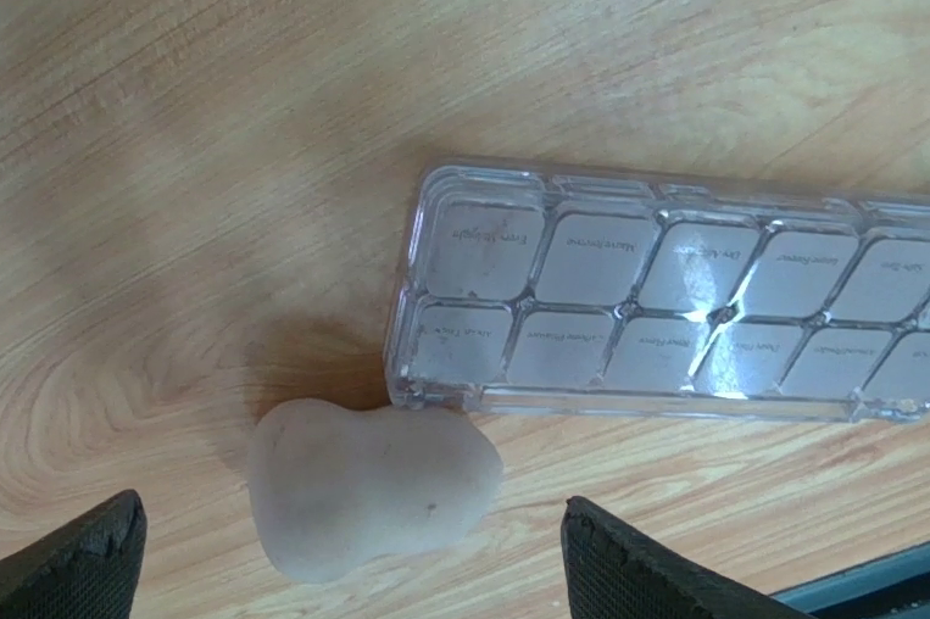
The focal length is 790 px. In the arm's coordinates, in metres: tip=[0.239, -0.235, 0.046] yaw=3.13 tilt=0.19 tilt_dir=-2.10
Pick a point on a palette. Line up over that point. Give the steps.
Palette: pixel (709, 293)
Spot straight below the gripper: (348, 484)
Error right in the image ≈ 0.073 m
Error up in the image ≈ 0.030 m
Image right, in the arm's axes = (cos(yaw), sin(yaw)) = (cos(3.13), sin(3.13)) = (-1.000, 0.012)
Image up, in the arm's axes = (-sin(yaw), cos(yaw)) = (-0.012, -1.000)
Move = error right · image right + error up · image up = 0.073 · (-1.000, 0.012) + 0.030 · (-0.012, -1.000) = (-0.073, -0.029) m
Target = tip + move = (0.239, -0.235) + (-0.073, -0.029) = (0.166, -0.264) m
Distance to move = √((-0.073)² + (-0.029)²) = 0.079 m
Lined up before the move (within 0.02 m)? 0.079 ≥ 0.02, so no
